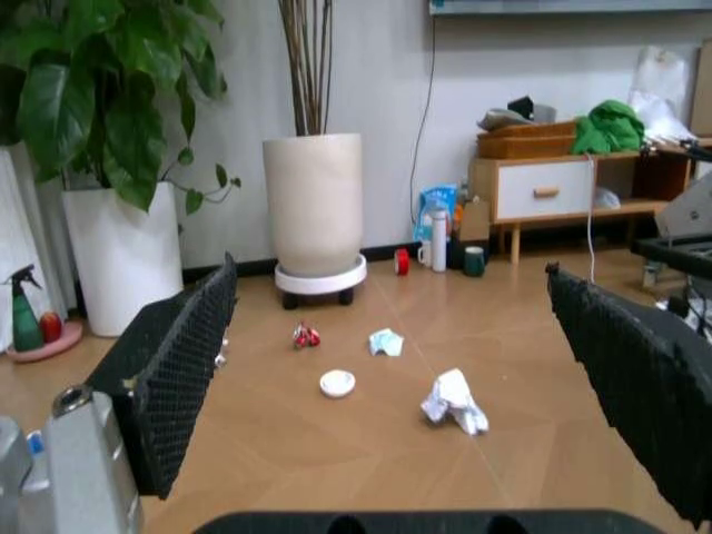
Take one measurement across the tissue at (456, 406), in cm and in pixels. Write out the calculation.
Real size ≈ 9.9 cm
Edges: (432, 420), (472, 398)
Size in the image = √((472 − 432)² + (420 − 398)²) = 46 px
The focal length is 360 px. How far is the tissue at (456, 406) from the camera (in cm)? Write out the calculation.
Depth = focal length × real size / size in the image = 360 × 9.9 / 46 = 77.5 cm
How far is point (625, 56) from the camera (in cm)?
197.6
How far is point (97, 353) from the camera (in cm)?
124.2
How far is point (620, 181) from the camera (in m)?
2.02
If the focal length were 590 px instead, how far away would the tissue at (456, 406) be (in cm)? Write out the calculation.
Depth = focal length × real size / size in the image = 590 × 9.9 / 46 = 127.0 cm
